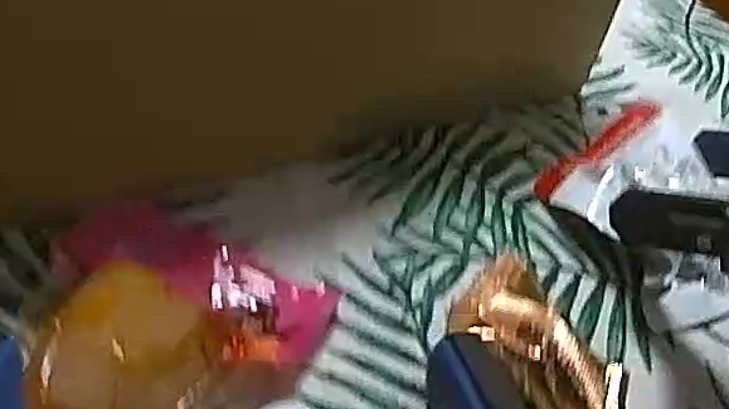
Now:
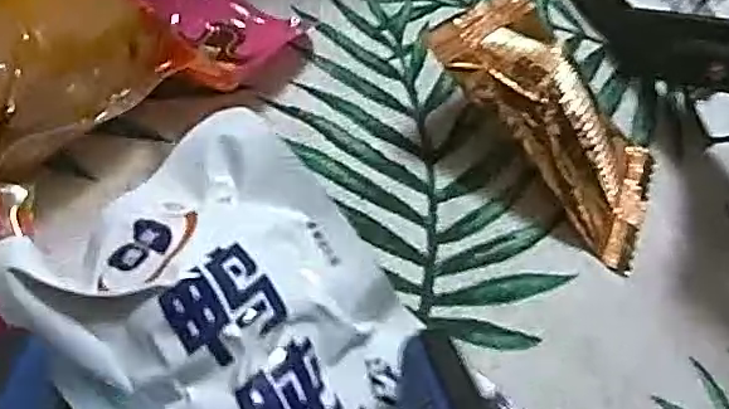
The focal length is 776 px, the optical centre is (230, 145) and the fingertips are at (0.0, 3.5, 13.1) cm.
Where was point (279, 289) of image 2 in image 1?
out of view
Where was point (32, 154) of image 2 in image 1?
out of view
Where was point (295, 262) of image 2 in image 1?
out of view
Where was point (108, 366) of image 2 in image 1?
out of view
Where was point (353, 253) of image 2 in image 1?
out of view
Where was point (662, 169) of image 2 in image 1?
[636, 378]
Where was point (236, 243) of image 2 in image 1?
out of view
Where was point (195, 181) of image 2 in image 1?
out of view
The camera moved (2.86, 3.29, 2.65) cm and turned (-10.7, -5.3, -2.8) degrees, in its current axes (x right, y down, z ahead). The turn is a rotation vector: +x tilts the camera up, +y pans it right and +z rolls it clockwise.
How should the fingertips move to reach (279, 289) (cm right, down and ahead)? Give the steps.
In image 1: out of view, so can't triangulate
Depth by eye ≈ 12.5 cm
Right of the camera = (x − centre x) × depth / focal length = (279 − 230) × 12.5 / 776 = 0.8 cm
Down from the camera = (y − centre y) × depth / focal length = (289 − 145) × 12.5 / 776 = 2.3 cm
Offset = (right, down, depth) − fingertips = (0.8, 2.3, 12.5) − (0.0, 3.5, 13.1) = (0.8, -1.2, -0.6) cm
Between the fingers? maybe
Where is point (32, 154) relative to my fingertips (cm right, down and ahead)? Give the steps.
In image 1: out of view, so can't triangulate
Depth by eye ≈ 14.3 cm
Right of the camera = (x − centre x) × depth / focal length = (32 − 230) × 14.3 / 776 = -3.6 cm
Down from the camera = (y − centre y) × depth / focal length = (154 − 145) × 14.3 / 776 = 0.2 cm
Offset = (right, down, depth) − fingertips = (-3.6, 0.2, 14.3) − (0.0, 3.5, 13.1) = (-3.6, -3.3, 1.2) cm
Between the fingers? no
